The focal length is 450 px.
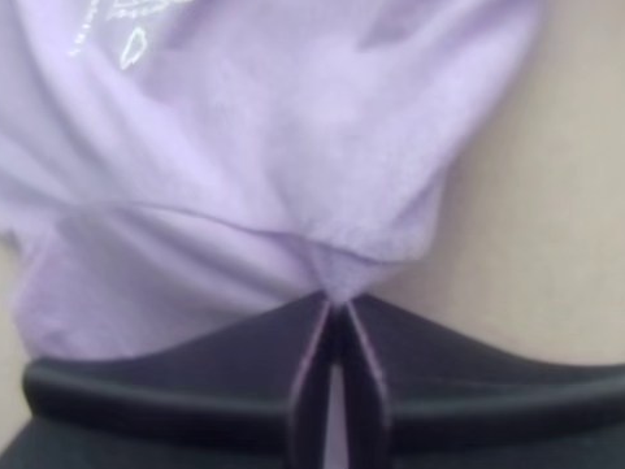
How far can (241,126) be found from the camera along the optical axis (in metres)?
0.157

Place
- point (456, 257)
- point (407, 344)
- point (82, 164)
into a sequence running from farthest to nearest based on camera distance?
1. point (82, 164)
2. point (456, 257)
3. point (407, 344)

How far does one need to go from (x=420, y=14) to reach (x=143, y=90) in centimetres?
11.7

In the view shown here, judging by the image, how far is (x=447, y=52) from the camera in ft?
0.409

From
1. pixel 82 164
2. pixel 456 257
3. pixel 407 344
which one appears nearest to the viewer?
pixel 407 344

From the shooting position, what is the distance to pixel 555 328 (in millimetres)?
141

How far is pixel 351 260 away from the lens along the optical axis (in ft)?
0.393

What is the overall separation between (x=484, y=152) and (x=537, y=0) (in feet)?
0.201

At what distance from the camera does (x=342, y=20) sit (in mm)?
148

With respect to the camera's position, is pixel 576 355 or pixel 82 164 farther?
pixel 82 164

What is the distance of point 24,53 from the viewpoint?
202 mm

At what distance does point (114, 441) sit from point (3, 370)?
27.4 cm

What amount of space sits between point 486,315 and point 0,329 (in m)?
0.272

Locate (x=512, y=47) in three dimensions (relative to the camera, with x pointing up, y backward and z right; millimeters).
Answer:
(60, -126, 65)

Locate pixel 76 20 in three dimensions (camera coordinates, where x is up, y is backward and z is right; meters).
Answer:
(0.108, -0.191, -0.127)

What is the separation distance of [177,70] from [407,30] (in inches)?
3.73

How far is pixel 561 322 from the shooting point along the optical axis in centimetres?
14.0

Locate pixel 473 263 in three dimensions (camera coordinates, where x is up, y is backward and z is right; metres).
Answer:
(-0.011, -0.148, 0.056)

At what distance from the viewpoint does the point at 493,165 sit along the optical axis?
0.144 meters

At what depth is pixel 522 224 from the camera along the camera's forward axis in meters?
0.142

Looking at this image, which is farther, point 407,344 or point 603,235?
point 603,235

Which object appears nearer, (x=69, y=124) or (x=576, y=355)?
(x=576, y=355)

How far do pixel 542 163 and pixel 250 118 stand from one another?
0.105 meters
